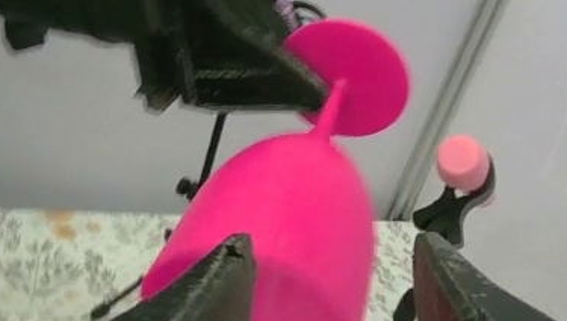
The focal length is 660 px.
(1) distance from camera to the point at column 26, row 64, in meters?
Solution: Its depth is about 0.833 m.
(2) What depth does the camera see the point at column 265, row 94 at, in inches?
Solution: The point at column 265, row 94 sits about 14.0 in away.
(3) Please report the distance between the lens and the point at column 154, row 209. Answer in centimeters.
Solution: The point at column 154, row 209 sits about 101.5 cm away.
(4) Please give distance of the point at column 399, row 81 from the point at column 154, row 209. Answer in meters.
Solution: Roughly 0.732 m.
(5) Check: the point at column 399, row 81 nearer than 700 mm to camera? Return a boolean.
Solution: true
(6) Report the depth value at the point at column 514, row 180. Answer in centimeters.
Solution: It's roughly 94.8 cm from the lens.
